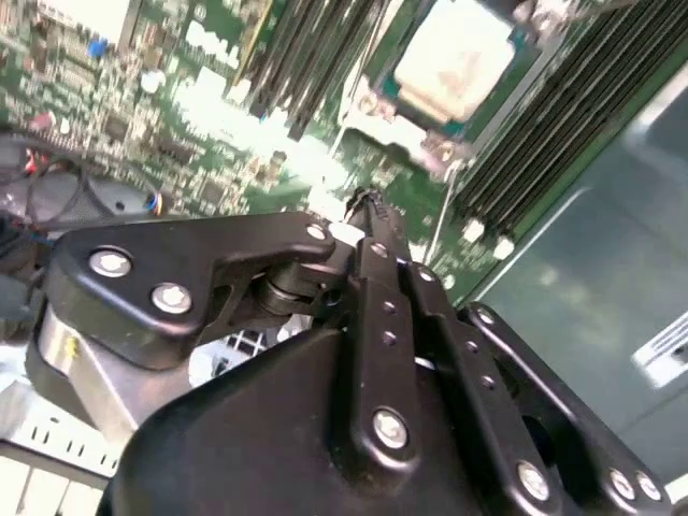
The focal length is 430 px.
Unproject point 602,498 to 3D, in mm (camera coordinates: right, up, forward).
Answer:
(50, -47, 81)

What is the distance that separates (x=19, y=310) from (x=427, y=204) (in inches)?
8.12

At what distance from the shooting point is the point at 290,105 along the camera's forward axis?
0.205 meters

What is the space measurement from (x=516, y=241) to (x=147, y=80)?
214 mm

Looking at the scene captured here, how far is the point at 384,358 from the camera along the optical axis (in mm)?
78

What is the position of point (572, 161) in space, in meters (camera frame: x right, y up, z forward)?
(0.118, 0.048, 0.217)

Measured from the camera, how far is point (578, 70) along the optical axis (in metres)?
0.196

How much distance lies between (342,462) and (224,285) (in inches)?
1.96

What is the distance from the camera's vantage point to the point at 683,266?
150mm

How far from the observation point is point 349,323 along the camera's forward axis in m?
0.092

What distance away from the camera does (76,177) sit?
0.238 m

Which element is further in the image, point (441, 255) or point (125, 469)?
point (441, 255)

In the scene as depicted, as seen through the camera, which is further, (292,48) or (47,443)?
(47,443)

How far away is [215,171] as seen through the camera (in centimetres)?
23.4

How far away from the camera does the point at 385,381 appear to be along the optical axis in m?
0.073

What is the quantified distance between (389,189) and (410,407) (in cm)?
17.5

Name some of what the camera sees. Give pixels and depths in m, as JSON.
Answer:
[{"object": "cpu", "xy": [457, 55], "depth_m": 0.191}]

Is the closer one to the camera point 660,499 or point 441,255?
point 660,499
